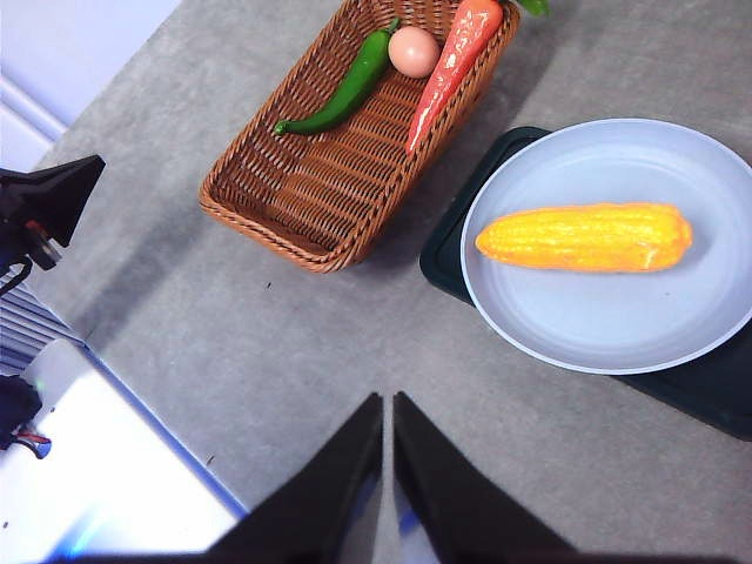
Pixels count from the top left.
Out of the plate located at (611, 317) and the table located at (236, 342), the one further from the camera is the table.
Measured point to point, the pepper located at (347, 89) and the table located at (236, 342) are 0.26 m apart.
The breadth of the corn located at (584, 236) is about 0.04 m.
